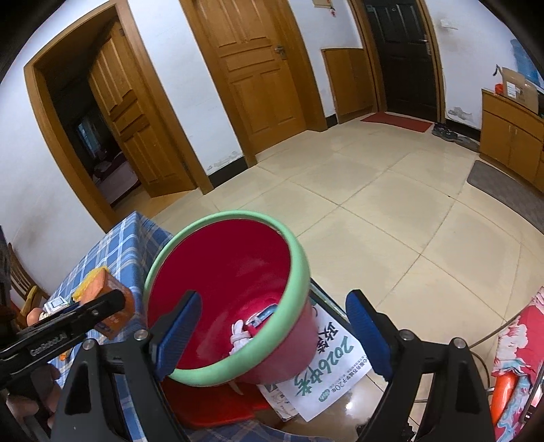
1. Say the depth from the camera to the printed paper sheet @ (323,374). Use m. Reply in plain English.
About 0.318 metres.
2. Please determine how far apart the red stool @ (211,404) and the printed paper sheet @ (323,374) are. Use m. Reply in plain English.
Roughly 0.208 metres.
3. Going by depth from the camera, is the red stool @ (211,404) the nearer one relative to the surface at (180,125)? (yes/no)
Yes
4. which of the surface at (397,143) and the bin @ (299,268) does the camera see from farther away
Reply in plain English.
The surface at (397,143), I'd say.
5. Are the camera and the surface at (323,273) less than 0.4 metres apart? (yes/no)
No
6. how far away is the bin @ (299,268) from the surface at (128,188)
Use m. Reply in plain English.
Just about 3.500 metres.
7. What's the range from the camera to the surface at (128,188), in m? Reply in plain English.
The camera is 2.689 metres from the surface at (128,188).
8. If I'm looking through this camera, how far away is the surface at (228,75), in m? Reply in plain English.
1.373 metres or so.
